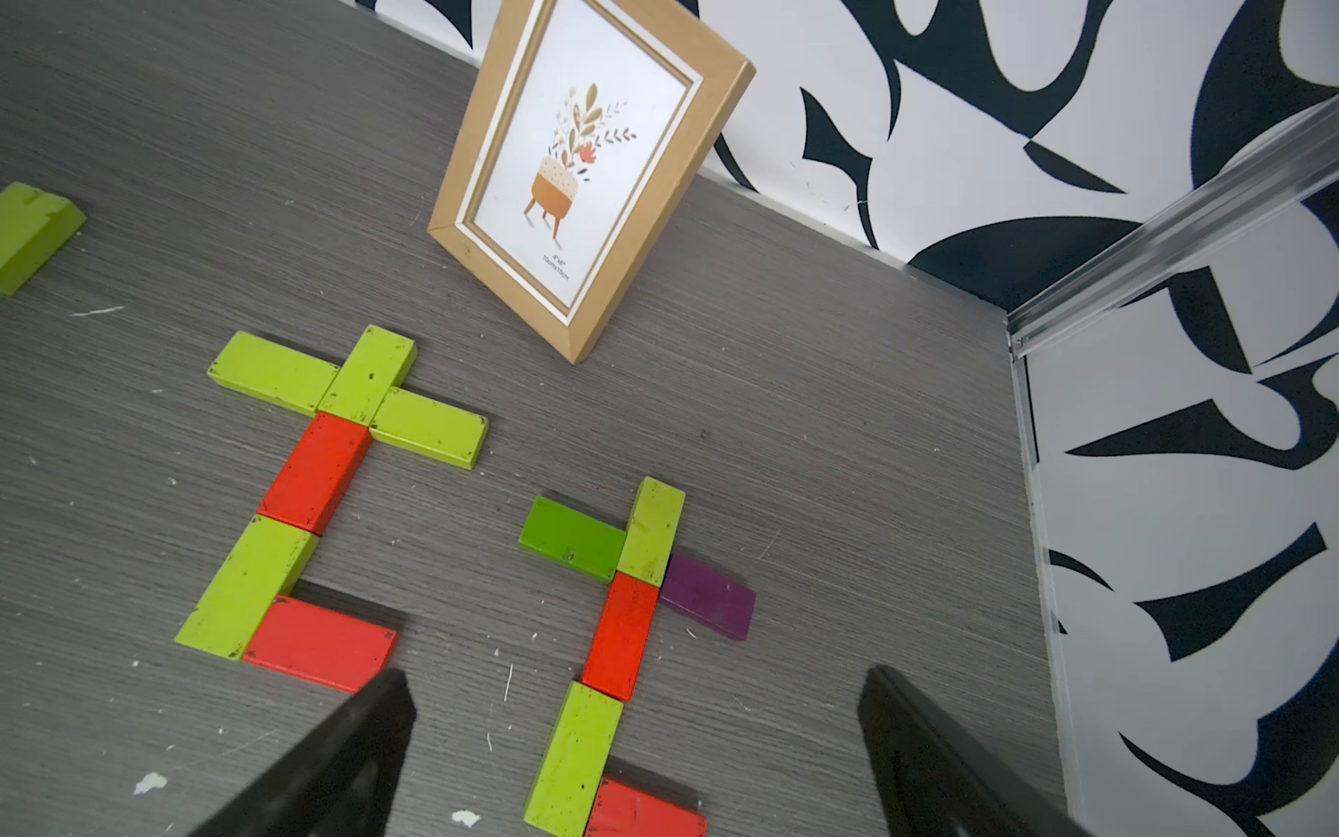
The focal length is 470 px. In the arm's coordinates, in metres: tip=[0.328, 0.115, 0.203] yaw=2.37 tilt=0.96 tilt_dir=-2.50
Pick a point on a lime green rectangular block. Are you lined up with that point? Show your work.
Lime green rectangular block: at (560, 803)
Going straight down, the gripper lands at: (572, 684)
Offset right in the picture ≈ -0.001 m
Offset up in the picture ≈ -0.048 m
Picture right, in the arm's axes = (cos(yaw), sin(yaw)) = (cos(2.37), sin(2.37)) = (-0.717, 0.697)
Picture up, in the arm's axes = (-sin(yaw), cos(yaw)) = (-0.697, -0.717)
Move = offset right * picture right + offset up * picture up = -0.001 * (-0.717, 0.697) + (-0.048) * (-0.697, -0.717) = (0.034, 0.034) m
New position = tip + move = (0.328, 0.115) + (0.034, 0.034) = (0.362, 0.149) m
Length of the move = sqrt(0.034^2 + 0.034^2) = 0.048 m
Lined up (within 0.02 m)? 0.048 >= 0.02, so no
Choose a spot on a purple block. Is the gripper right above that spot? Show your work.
Purple block: at (708, 597)
Going straight down, the gripper lands at: (572, 684)
Offset right in the picture ≈ 0.079 m
Offset up in the picture ≈ 0.045 m
Picture right, in the arm's axes = (cos(yaw), sin(yaw)) = (cos(2.37), sin(2.37)) = (-0.717, 0.697)
Picture up, in the arm's axes = (-sin(yaw), cos(yaw)) = (-0.697, -0.717)
Move = offset right * picture right + offset up * picture up = 0.079 * (-0.717, 0.697) + 0.045 * (-0.697, -0.717) = (-0.088, 0.023) m
New position = tip + move = (0.328, 0.115) + (-0.088, 0.023) = (0.240, 0.138) m
Length of the move = sqrt((-0.088)^2 + 0.023^2) = 0.091 m
Lined up (within 0.02 m)? 0.091 >= 0.02, so no
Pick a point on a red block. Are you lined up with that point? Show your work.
Red block: at (314, 643)
Going straight down, the gripper lands at: (572, 684)
Offset right in the picture ≈ -0.126 m
Offset up in the picture ≈ 0.015 m
Picture right, in the arm's axes = (cos(yaw), sin(yaw)) = (cos(2.37), sin(2.37)) = (-0.717, 0.697)
Picture up, in the arm's axes = (-sin(yaw), cos(yaw)) = (-0.697, -0.717)
Move = offset right * picture right + offset up * picture up = -0.126 * (-0.717, 0.697) + 0.015 * (-0.697, -0.717) = (0.080, -0.099) m
New position = tip + move = (0.328, 0.115) + (0.080, -0.099) = (0.408, 0.016) m
Length of the move = sqrt(0.080^2 + (-0.099)^2) = 0.127 m
Lined up (within 0.02 m)? 0.127 >= 0.02, so no
